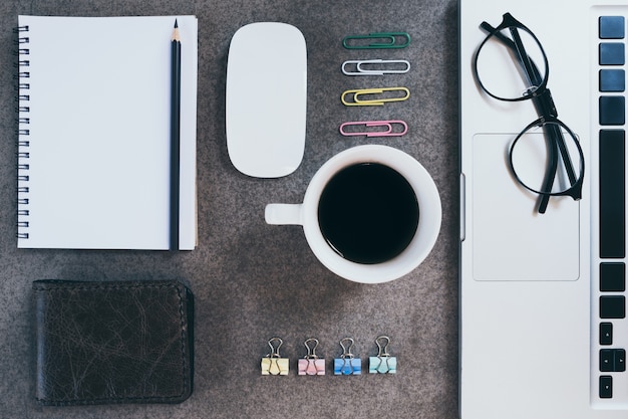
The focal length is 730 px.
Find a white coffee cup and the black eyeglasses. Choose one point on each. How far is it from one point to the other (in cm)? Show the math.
White coffee cup: at (321, 243), depth ≈ 48.4 cm
Black eyeglasses: at (546, 134), depth ≈ 52.9 cm
Difference across the image ≈ 18.0 cm
Depth difference = 52.9 - 48.4 = 4.5 cm
Total distance = √(difference across the image² + depth difference²) = √(18.0² + 4.5²) = 18.6 cm
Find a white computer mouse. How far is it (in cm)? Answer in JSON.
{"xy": [266, 98], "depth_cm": 53.8}
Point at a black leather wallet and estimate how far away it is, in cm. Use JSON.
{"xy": [113, 343], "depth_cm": 53.6}
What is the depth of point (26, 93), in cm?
54.9
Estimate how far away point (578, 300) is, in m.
0.527
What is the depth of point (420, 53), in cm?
54.7
